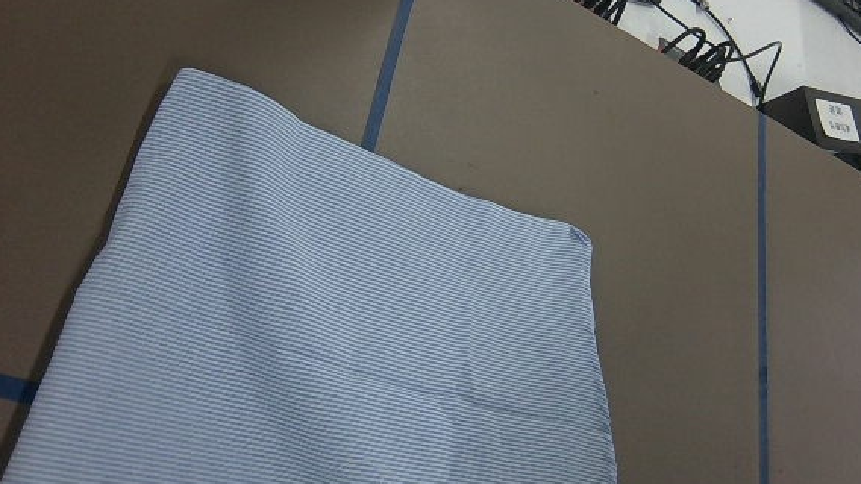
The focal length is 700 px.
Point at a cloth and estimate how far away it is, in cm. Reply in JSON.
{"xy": [313, 336], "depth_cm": 40.4}
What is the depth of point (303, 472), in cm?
37.8
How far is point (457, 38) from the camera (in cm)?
54.1
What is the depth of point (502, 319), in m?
0.48
